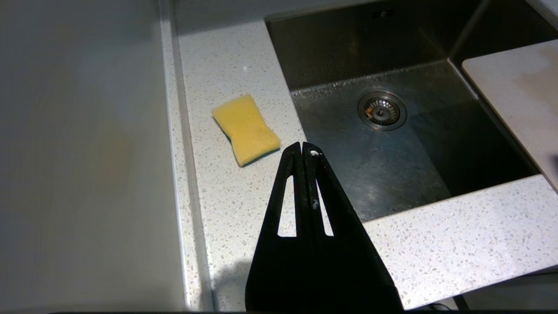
Query: depth of point (73, 27)
Tell me briefly.
Result: Point (73, 27) lies at roughly 18.3 cm from the camera.
Query: depth of point (140, 289)
Tell me briefly.
Result: Point (140, 289) lies at roughly 17.9 cm from the camera.
Query: depth of point (459, 281)
Tell me briefly.
Result: Point (459, 281) lies at roughly 29.1 cm from the camera.
Query: depth of point (189, 294)
Tell me briefly.
Result: Point (189, 294) lies at roughly 25.3 cm from the camera.
Query: depth of point (456, 106)
Tell me briefly.
Result: Point (456, 106) lies at roughly 65.9 cm from the camera.
